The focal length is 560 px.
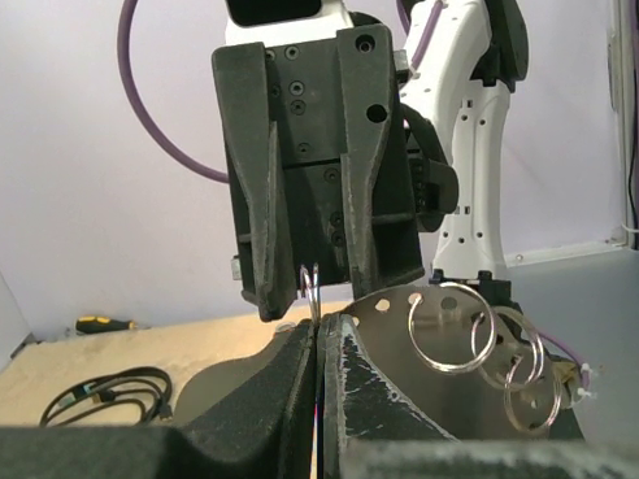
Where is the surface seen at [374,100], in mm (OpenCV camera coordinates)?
(20, -51, 202)

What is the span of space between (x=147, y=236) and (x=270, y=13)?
72.9 cm

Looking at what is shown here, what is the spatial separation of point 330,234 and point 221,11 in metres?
0.613

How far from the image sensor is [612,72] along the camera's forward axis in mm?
700

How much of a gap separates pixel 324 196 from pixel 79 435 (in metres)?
0.193

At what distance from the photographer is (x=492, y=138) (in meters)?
0.518

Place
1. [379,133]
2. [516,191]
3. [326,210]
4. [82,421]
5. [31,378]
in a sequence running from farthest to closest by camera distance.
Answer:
1. [31,378]
2. [516,191]
3. [82,421]
4. [326,210]
5. [379,133]

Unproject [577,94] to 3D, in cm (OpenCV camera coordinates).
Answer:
(34.7, -19.6, 72.3)

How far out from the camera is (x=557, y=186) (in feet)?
2.572

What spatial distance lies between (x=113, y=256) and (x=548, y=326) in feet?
2.254

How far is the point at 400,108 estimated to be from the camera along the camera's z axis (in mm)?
212

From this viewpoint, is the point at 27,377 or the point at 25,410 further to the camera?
the point at 27,377

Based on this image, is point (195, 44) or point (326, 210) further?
point (195, 44)

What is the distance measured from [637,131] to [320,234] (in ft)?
2.161

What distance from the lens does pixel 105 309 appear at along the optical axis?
1.002m

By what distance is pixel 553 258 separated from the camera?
0.806 meters

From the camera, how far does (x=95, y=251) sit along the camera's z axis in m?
0.950

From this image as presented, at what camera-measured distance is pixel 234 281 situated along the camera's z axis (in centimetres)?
93.4

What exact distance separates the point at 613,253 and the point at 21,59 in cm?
89.7

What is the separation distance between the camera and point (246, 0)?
24.1 centimetres

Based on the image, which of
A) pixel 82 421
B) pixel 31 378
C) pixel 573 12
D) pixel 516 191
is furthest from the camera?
pixel 31 378

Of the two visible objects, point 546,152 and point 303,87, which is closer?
point 303,87

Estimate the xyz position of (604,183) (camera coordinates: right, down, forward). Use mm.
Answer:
(410, -81, 773)
